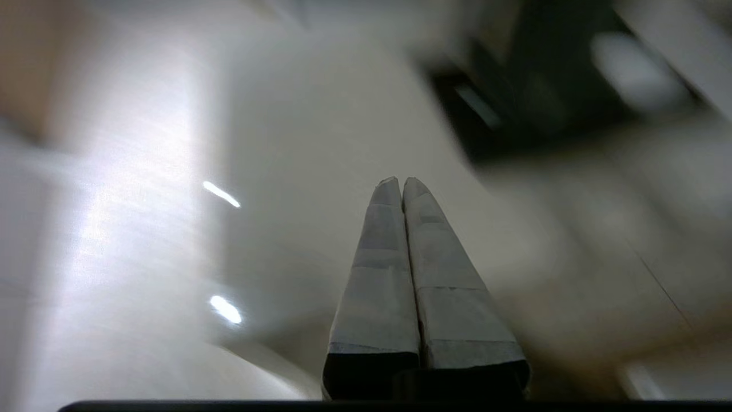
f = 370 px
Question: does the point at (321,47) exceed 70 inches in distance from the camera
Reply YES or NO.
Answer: NO

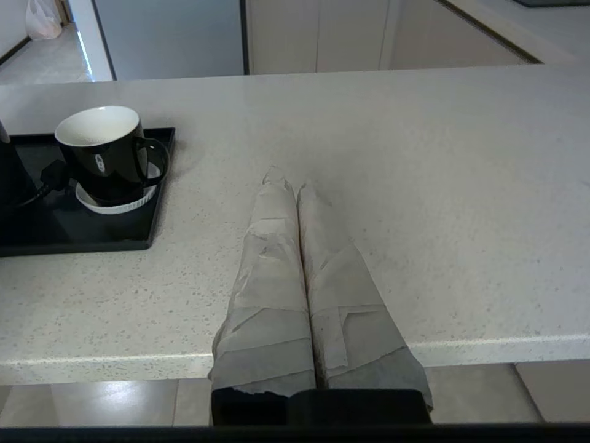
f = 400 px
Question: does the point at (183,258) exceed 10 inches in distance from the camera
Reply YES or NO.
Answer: YES

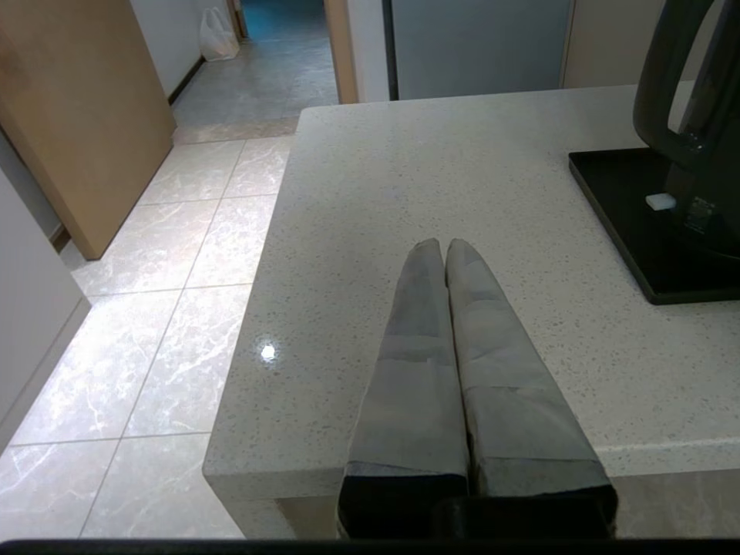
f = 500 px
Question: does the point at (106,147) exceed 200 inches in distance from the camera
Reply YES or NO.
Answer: NO

